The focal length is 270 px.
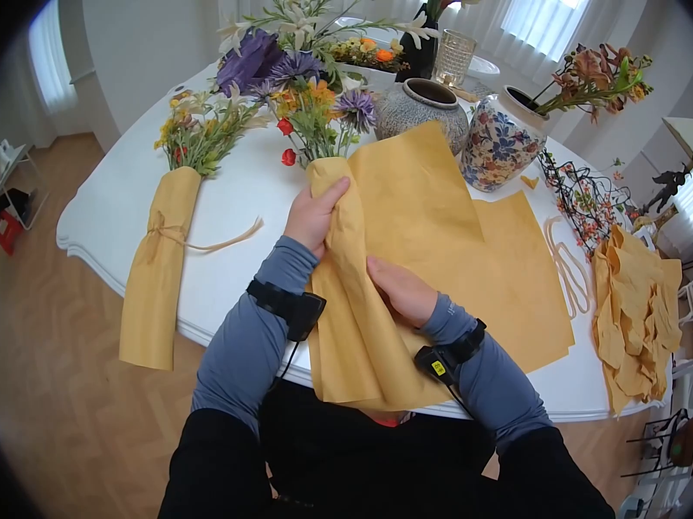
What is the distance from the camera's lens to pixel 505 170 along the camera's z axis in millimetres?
489

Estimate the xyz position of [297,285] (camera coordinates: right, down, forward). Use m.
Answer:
(-0.068, 0.036, 0.363)

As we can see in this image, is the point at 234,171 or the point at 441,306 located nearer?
the point at 441,306

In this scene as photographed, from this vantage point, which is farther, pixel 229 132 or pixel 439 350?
pixel 229 132

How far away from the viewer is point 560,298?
426 mm

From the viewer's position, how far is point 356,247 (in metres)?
0.358

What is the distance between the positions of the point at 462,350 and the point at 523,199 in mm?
424

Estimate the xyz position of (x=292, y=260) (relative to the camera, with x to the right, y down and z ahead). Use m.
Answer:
(-0.074, 0.001, 0.362)

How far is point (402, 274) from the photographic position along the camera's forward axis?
351 mm

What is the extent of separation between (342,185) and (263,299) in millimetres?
195

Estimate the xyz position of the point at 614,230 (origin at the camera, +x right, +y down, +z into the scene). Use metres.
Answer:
(0.855, -0.099, 0.522)

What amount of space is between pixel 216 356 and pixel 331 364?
154 millimetres

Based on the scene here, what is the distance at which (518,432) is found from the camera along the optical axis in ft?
0.854

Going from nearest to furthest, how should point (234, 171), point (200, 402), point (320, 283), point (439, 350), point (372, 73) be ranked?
point (200, 402) < point (439, 350) < point (320, 283) < point (234, 171) < point (372, 73)

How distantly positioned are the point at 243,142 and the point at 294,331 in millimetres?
496

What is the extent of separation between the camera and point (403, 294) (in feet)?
1.105

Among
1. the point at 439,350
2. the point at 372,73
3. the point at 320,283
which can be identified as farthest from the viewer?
the point at 372,73

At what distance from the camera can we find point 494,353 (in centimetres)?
31.7

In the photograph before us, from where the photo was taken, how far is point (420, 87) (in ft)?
1.437

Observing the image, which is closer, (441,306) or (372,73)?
(441,306)

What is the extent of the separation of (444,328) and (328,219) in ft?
0.731

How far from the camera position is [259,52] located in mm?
635

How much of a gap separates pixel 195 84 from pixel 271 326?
0.974 meters
